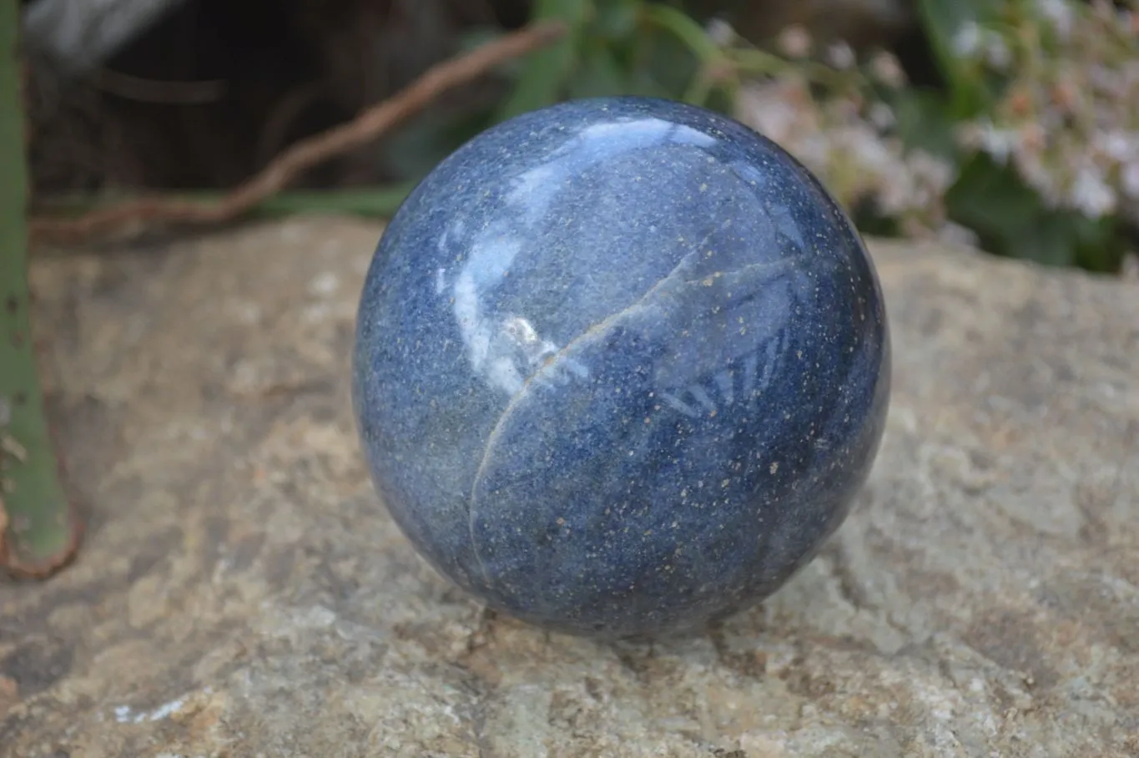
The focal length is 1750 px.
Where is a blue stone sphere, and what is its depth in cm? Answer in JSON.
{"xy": [621, 366], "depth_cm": 31.4}
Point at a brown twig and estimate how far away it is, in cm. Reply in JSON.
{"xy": [304, 149], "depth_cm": 47.6}
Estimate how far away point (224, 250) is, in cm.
49.6
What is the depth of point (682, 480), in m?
0.318
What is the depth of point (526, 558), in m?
0.327
